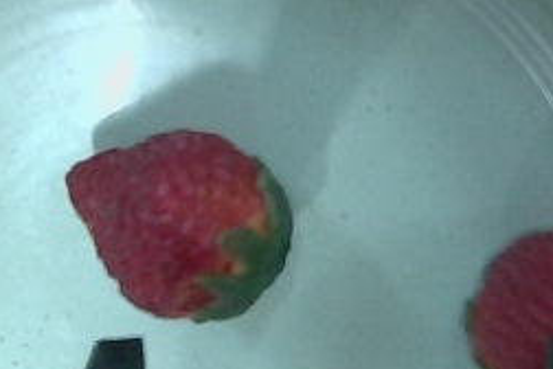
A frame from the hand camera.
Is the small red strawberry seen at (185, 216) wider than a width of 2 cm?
Yes
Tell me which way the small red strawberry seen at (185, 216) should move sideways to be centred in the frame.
Right
